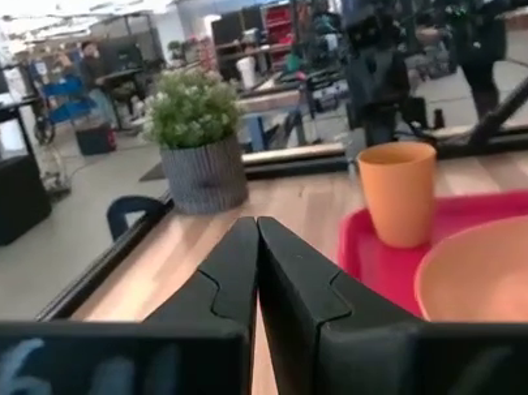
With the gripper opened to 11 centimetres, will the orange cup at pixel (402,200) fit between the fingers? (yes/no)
Yes

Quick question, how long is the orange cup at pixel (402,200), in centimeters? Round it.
12 centimetres

